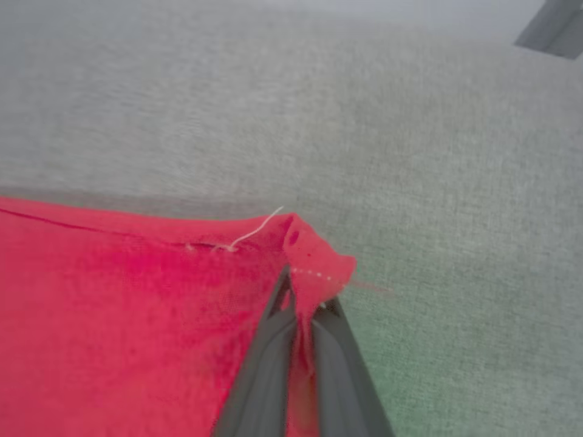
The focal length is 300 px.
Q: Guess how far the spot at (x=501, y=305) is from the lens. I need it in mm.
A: 153 mm from the camera.
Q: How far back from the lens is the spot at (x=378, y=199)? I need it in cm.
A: It's roughly 17 cm from the lens.
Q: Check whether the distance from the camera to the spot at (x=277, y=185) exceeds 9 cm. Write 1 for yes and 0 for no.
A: 1
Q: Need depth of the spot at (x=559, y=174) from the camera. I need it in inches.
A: I'd estimate 7 in.
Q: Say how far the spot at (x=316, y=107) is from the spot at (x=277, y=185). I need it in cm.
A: Somewhere around 6 cm.
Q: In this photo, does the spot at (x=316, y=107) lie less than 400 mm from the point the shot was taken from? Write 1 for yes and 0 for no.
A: 1
